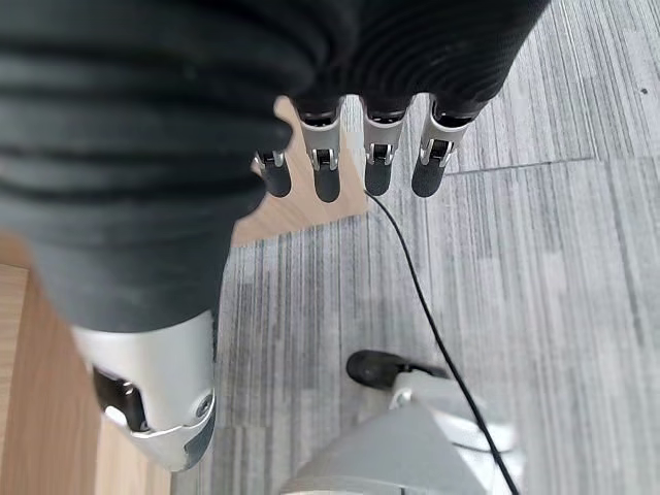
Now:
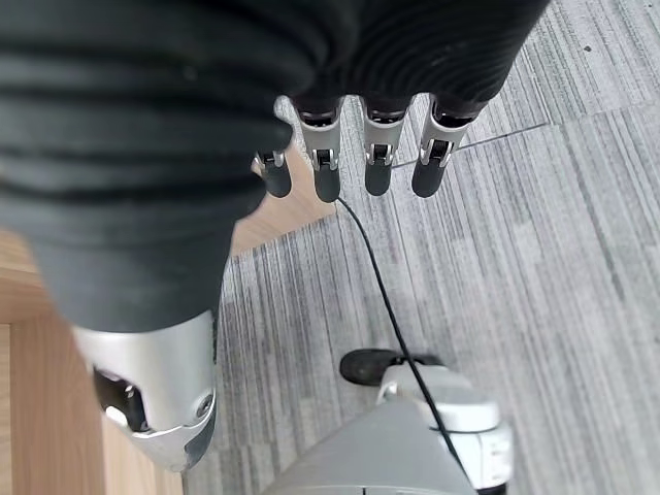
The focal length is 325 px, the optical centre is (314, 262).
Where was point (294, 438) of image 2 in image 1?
[290, 426]
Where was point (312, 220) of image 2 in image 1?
[343, 215]
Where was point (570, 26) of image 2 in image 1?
[631, 66]
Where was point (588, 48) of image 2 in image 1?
[644, 91]
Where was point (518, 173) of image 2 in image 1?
[555, 202]
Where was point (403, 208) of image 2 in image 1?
[435, 219]
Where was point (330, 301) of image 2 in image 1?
[347, 298]
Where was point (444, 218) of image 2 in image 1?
[475, 234]
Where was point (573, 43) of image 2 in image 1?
[631, 84]
